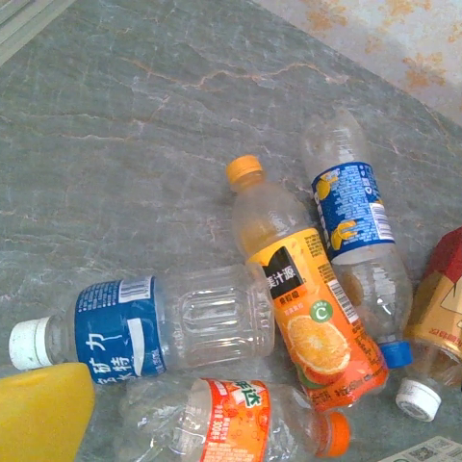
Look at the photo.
Query: If a vertical line through the gripper splits the frame and I delete the piece lacking the blue-capped bottle near <358, 224>, is it the right or left piece that gets deleted?
Result: Left.
Query: A curtain drawn across the picture starting from the right side would cover which first, the blue-capped bottle near <358, 224> or the red-and-gold bottle near <461, 294>?
Result: The red-and-gold bottle.
Query: If you reflected this image in a mirror held along its bottom edge, would the reflection show the orange-labelled bottle near <245, 423> to the left or right of the red-and-gold bottle near <461, 294>?
Result: Left.
Query: Does dragging the white-capped bottle near <152, 330> leftward take it away from the middle of the image?
Result: Yes.
Query: To line the orange-juice bottle near <304, 312> up horizontally with the white-capped bottle near <152, 330> in the image, which way should it slide, left or right?
Result: Left.
